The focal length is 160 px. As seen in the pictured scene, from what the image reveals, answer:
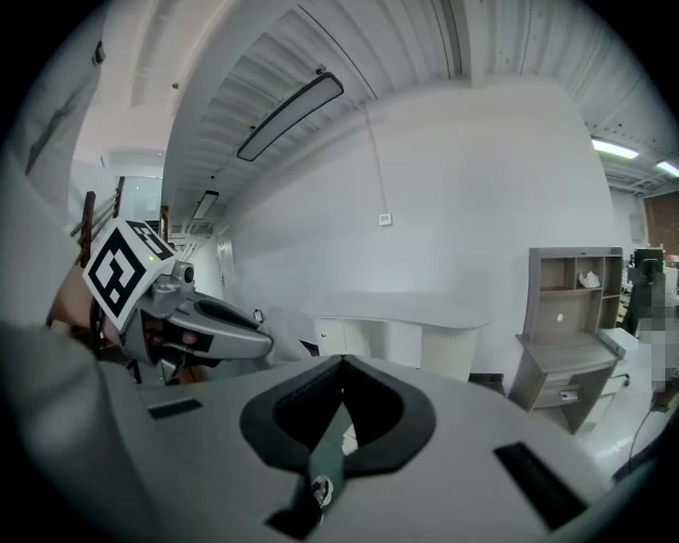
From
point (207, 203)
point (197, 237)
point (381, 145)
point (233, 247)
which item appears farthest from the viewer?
point (197, 237)

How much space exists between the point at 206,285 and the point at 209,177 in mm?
3228

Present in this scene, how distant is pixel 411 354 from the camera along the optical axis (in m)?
1.22

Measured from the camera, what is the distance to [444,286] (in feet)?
3.40

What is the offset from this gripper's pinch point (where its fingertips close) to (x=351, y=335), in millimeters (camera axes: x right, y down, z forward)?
(66, 347, 891)

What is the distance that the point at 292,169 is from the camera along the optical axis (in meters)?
1.66

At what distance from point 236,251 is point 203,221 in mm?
1309

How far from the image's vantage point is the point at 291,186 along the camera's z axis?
1684mm

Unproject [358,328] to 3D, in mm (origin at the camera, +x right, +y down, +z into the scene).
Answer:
(101, 357, 1018)

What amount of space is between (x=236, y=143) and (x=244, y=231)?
1.32 m

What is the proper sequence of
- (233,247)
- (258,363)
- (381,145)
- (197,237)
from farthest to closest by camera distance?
1. (197,237)
2. (233,247)
3. (381,145)
4. (258,363)

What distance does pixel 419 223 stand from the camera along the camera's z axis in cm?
107.7

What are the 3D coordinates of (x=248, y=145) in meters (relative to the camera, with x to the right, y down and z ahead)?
(-0.848, -1.159, 1.100)

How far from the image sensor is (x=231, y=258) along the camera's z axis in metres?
2.64

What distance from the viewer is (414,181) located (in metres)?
1.05

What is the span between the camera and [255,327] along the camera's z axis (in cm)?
16.2

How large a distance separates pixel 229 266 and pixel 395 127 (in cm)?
330.5

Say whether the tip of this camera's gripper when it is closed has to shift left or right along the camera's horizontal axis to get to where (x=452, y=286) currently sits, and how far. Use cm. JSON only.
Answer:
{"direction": "right", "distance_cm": 78.3}

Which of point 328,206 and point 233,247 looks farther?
point 233,247

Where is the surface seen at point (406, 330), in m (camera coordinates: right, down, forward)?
(0.524, 0.462, 1.220)

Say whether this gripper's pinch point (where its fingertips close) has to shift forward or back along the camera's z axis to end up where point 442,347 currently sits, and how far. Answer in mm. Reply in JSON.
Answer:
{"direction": "forward", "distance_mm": 528}

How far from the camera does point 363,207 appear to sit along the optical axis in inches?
50.49

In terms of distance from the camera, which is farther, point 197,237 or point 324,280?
point 197,237

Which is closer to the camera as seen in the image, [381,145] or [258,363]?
[258,363]

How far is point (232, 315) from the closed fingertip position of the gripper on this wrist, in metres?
0.13

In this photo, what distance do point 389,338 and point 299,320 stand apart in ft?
3.46

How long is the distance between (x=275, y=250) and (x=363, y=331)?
1483 millimetres
